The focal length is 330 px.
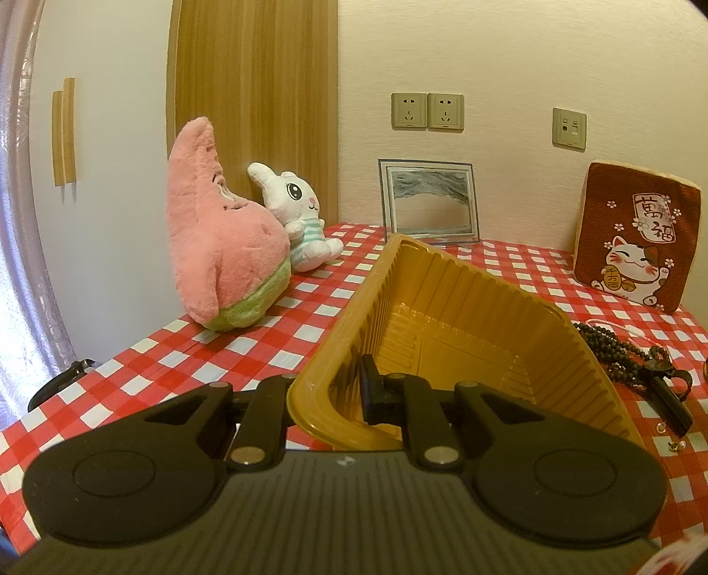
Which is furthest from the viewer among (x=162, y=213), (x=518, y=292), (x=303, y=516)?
(x=162, y=213)

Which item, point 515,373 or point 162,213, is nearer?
point 515,373

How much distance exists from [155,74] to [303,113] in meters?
0.345

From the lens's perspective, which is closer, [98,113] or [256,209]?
[256,209]

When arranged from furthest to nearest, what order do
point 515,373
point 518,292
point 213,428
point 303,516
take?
point 518,292 → point 515,373 → point 213,428 → point 303,516

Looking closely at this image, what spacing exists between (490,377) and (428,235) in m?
0.432

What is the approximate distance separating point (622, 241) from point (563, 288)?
145 millimetres

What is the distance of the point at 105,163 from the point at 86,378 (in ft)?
1.214

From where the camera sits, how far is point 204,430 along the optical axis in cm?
6.8

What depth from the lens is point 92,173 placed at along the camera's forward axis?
0.449m

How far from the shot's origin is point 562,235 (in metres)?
0.664

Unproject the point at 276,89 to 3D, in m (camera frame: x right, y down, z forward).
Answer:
(-0.123, -0.343, 0.514)

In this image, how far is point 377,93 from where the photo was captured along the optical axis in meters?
0.711

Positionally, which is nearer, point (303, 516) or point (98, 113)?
point (303, 516)

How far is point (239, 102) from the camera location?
0.437 metres

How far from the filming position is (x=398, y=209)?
636 millimetres

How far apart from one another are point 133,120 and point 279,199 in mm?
263

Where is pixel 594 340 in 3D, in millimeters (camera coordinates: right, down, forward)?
(300, 74, 308)

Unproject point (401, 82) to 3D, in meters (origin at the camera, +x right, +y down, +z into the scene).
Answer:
(0.134, -0.470, 0.680)

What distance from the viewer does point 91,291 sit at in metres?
0.590

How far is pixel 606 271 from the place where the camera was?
446mm

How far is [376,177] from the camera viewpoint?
796 mm

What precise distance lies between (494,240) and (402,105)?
15.30 inches
